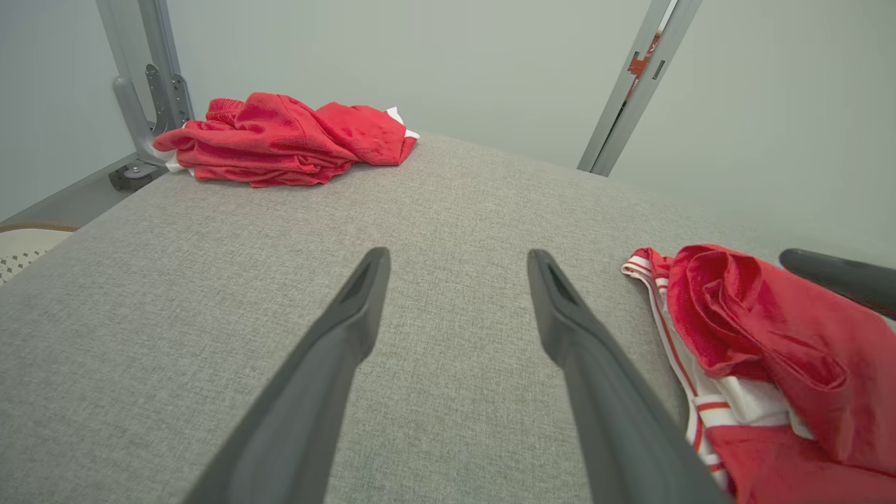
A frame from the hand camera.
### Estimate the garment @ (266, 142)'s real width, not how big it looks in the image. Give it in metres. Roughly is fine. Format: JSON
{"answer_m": 0.08}

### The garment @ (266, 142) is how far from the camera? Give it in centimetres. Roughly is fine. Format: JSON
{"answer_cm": 27}

